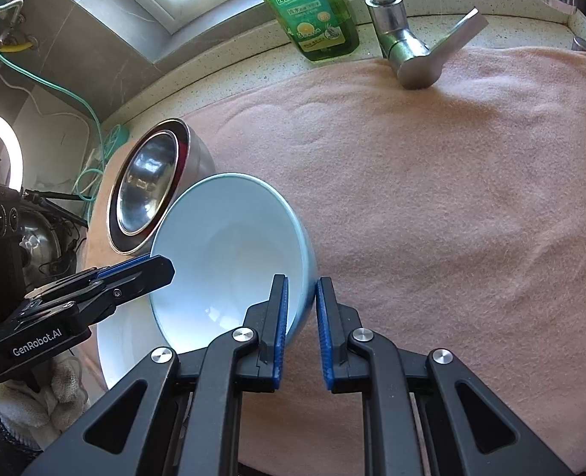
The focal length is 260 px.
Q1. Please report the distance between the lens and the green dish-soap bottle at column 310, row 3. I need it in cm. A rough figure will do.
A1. approximately 20 centimetres

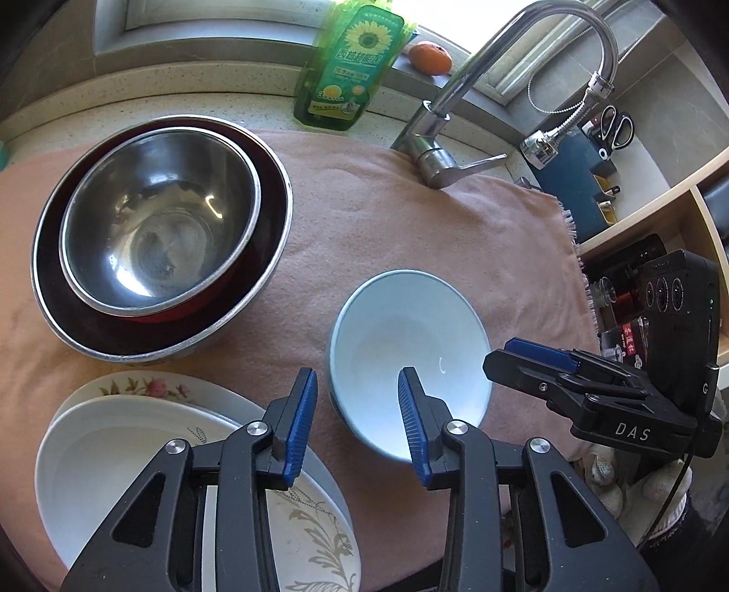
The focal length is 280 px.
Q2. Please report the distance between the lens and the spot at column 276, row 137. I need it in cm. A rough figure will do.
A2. approximately 23 centimetres

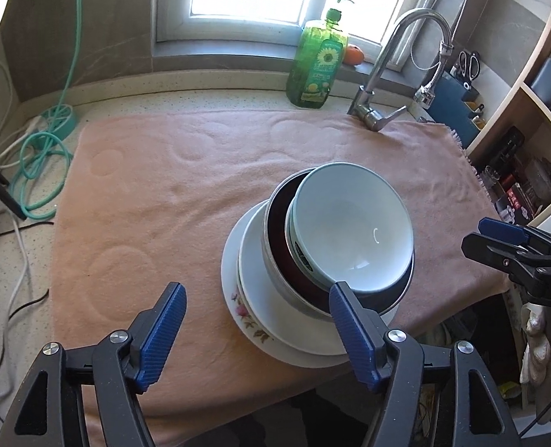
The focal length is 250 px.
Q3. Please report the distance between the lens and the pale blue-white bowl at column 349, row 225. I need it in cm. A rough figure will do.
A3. approximately 21 centimetres

